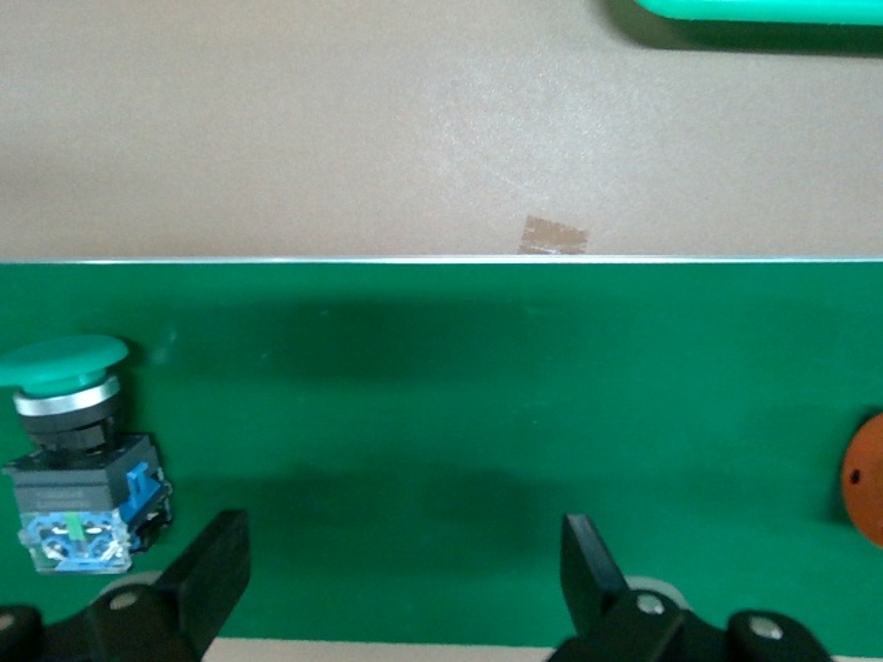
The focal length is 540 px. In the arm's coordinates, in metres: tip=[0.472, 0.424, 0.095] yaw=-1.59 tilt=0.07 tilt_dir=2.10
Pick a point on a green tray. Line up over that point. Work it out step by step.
Green tray: pixel (406, 421)
Spot straight below the gripper: (419, 484)
Offset right in the picture ≈ -0.004 m
Offset up in the picture ≈ 0.024 m
Picture right, in the arm's axes = (cos(yaw), sin(yaw)) = (cos(-1.59), sin(-1.59)) = (-0.019, -1.000)
Picture up, in the arm's axes = (-sin(yaw), cos(yaw)) = (1.000, -0.019)
Move = offset right * picture right + offset up * picture up = -0.004 * (-0.019, -1.000) + 0.024 * (1.000, -0.019) = (0.024, 0.004) m
Goal = tip + move = (0.472, 0.424) + (0.024, 0.004) = (0.496, 0.428) m
Length of the move = sqrt(0.024^2 + 0.004^2) = 0.024 m
Already lined up (within 0.02 m)? 0.024 >= 0.02, so no
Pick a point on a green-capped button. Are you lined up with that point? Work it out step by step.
Green-capped button: pixel (62, 366)
Spot straight below the gripper: (419, 484)
Offset right in the picture ≈ -0.112 m
Offset up in the picture ≈ 0.049 m
Picture right, in the arm's axes = (cos(yaw), sin(yaw)) = (cos(-1.59), sin(-1.59)) = (-0.019, -1.000)
Picture up, in the arm's axes = (-sin(yaw), cos(yaw)) = (1.000, -0.019)
Move = offset right * picture right + offset up * picture up = -0.112 * (-0.019, -1.000) + 0.049 * (1.000, -0.019) = (0.051, 0.111) m
Goal = tip + move = (0.472, 0.424) + (0.051, 0.111) = (0.523, 0.535) m
Length of the move = sqrt(0.051^2 + 0.111^2) = 0.122 m
Lined up (within 0.02 m)? 0.122 >= 0.02, so no
